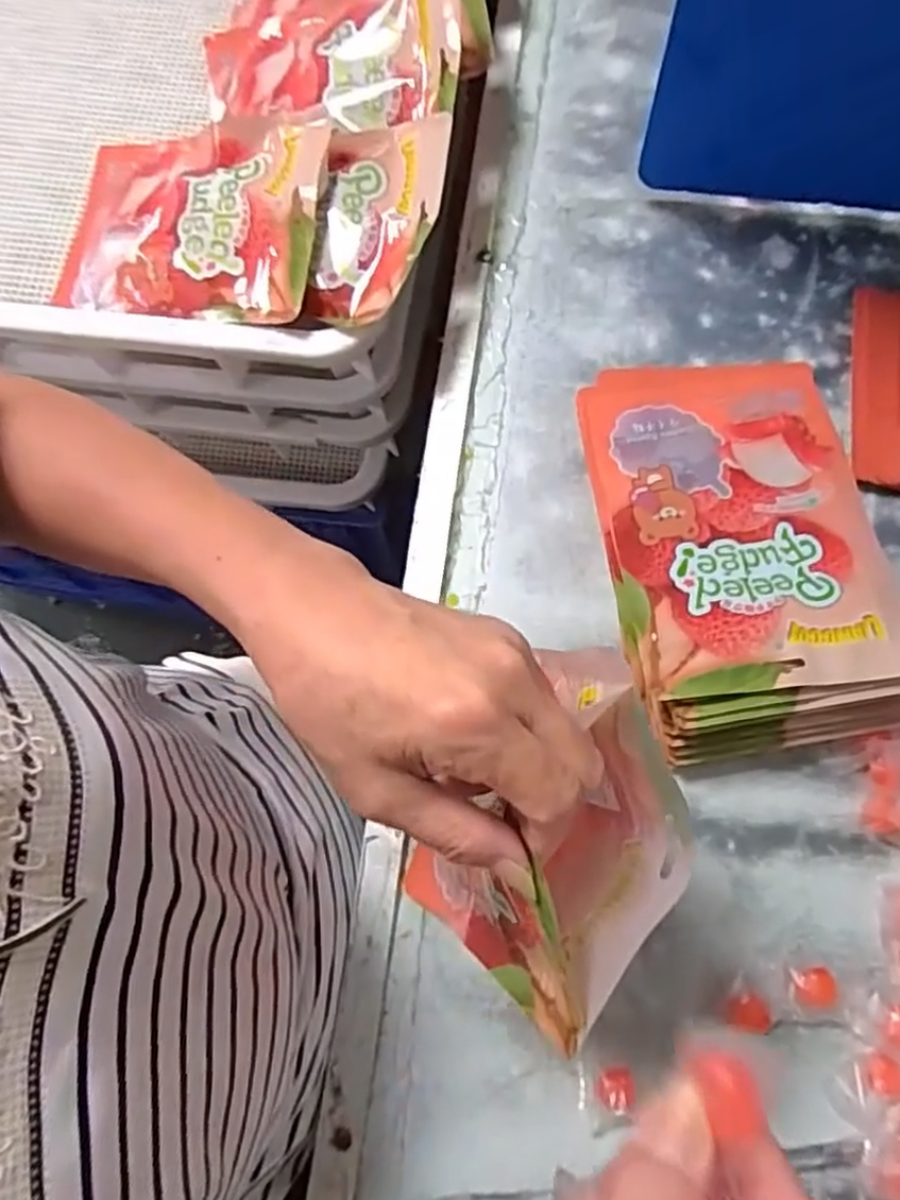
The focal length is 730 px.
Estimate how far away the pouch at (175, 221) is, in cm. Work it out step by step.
Edges: (75, 229), (315, 228)
Physical span ≈ 17.0 cm
Apparent span = √((315 − 75)² + (229 − 228)²) = 240 px
Distance = focal length × physical span ÷ apparent span = 730 × 17.0 ÷ 240 = 51.7 cm
